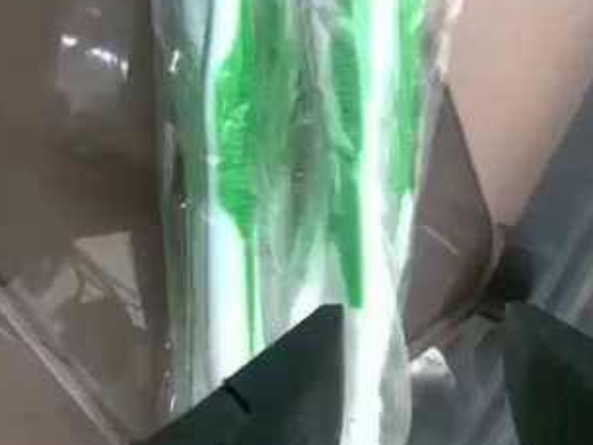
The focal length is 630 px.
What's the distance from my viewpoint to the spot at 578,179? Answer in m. approx. 0.192 meters
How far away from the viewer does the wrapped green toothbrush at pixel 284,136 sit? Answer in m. approx. 0.117 meters
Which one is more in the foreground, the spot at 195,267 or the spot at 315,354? the spot at 315,354
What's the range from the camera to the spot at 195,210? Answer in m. approx. 0.114 meters
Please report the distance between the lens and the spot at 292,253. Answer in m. approx. 0.121 meters
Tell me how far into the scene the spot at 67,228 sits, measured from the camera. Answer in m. approx. 0.141 meters
